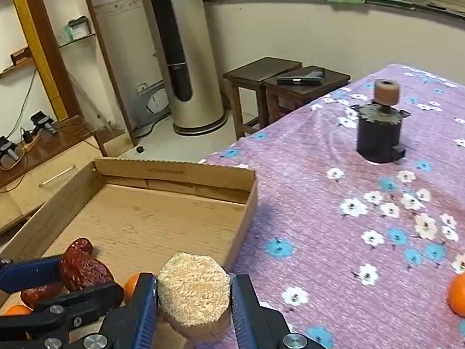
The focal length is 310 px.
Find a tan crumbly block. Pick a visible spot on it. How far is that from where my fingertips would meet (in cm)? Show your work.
Where the fingertips would meet: pixel (194, 288), depth ≈ 12.9 cm
Tan crumbly block: pixel (194, 296), depth ≈ 11.8 cm
Ahead = object depth − fingertip depth = 11.8 − 12.9 = -1.1 cm
Right of the fingertips ≈ 0.0 cm
Down from the fingertips ≈ 0.0 cm
Distance = √(ahead² + right² + down²) = √((-1.1)² + 0.0² + 0.0²) = 1.1 cm
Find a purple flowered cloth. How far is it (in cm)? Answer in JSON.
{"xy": [387, 258], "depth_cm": 23.1}
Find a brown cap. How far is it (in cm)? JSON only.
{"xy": [387, 93], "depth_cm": 28.9}
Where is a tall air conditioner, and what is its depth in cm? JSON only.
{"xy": [169, 4], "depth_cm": 151.7}
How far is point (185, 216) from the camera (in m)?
0.307
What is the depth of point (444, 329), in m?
0.165
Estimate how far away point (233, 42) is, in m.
1.813
